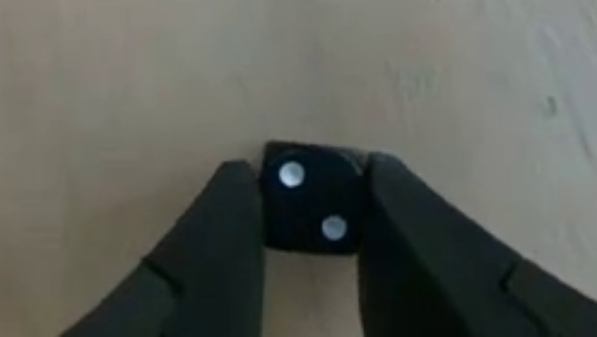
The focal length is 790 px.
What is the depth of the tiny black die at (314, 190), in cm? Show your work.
Real size ≈ 1.4 cm
Edges: (314, 145), (314, 253)
Size in the image = 253 - 145 = 108 px
Distance = focal length × real size / size in the image = 790 × 1.4 / 108 = 10.2 cm
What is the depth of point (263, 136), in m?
0.110
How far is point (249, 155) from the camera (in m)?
0.110
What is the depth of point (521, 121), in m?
0.112
